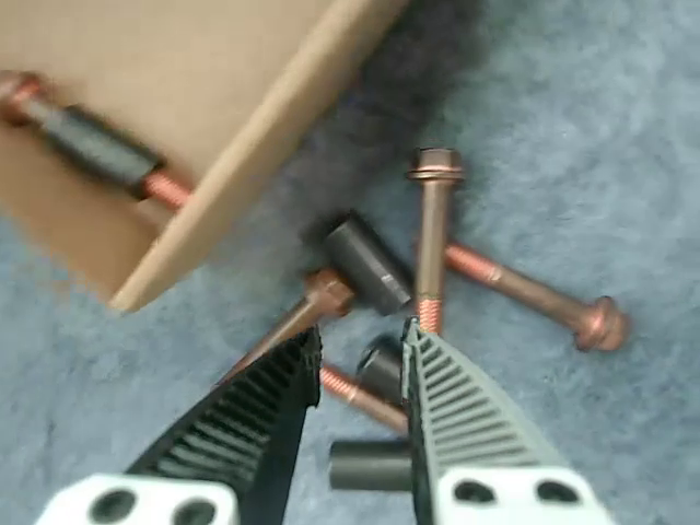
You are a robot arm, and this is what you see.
depth diff the point at [381, 505] - the point at [308, 179] (inches): 1.2
the point at [666, 340] camera distance (inches): 6.8
depth to the point at [603, 93] (inches): 6.1
the point at [342, 294] depth (from camera) (inches): 6.6
